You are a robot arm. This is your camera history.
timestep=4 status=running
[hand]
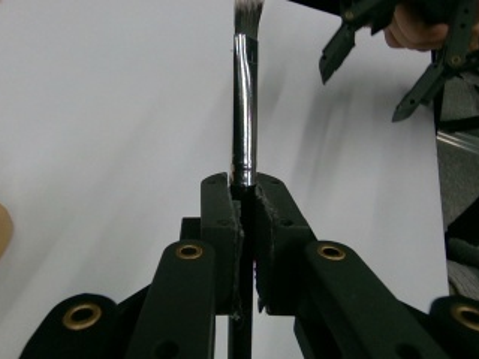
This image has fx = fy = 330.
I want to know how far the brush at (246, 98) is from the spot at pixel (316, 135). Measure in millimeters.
247
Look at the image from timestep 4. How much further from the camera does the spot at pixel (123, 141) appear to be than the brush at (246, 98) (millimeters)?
180
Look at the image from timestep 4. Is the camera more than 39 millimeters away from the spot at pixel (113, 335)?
Yes.
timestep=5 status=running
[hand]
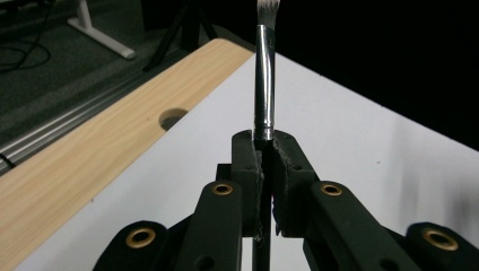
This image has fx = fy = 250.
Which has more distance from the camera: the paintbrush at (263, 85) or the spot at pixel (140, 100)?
spot at pixel (140, 100)
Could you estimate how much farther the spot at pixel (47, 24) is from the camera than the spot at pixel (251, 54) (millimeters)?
962
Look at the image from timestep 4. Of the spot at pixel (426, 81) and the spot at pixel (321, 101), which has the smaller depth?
spot at pixel (426, 81)
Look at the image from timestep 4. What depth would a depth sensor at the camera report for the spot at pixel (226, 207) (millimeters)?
88
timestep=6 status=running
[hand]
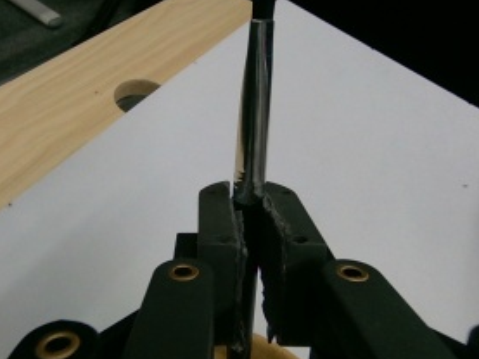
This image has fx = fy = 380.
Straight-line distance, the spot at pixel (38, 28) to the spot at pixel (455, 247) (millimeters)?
1490
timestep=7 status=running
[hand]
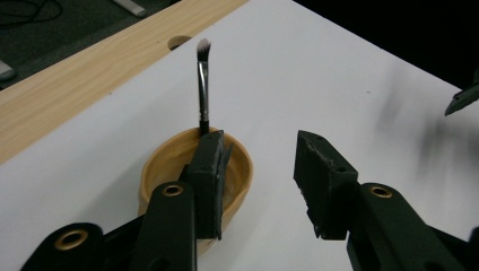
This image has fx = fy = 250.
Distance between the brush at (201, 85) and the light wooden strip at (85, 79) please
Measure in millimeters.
221
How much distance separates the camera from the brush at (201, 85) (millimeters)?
167
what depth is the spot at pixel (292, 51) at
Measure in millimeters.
398
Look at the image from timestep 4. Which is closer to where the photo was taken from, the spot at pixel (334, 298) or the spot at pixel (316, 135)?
spot at pixel (334, 298)
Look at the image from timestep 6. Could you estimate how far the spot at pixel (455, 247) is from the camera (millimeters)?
298
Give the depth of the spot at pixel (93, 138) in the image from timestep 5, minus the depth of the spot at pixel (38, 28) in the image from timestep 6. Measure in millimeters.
-1021
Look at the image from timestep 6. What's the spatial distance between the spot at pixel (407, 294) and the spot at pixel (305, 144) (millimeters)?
136
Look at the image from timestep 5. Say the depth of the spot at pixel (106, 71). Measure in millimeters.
1330
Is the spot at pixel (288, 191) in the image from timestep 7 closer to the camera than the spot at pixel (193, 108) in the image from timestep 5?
Yes.
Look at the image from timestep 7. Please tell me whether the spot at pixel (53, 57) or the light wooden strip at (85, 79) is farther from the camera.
spot at pixel (53, 57)
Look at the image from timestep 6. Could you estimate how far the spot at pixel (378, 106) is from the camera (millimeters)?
387
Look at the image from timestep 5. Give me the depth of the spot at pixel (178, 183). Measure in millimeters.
266
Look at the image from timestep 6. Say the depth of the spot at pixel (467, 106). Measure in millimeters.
441
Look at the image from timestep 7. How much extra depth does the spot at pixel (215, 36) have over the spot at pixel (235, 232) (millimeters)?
153
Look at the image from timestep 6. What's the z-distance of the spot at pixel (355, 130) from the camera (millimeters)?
350
